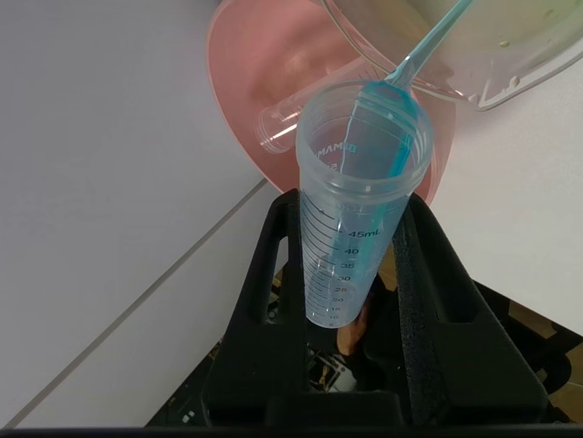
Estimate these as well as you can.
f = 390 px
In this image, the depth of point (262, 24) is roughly 221 millimeters.
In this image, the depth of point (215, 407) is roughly 67 millimeters.
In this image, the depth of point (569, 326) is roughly 299 millimeters.
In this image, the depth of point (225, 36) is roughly 215 millimeters.
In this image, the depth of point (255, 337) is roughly 78 millimeters.
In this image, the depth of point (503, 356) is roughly 68 millimeters.
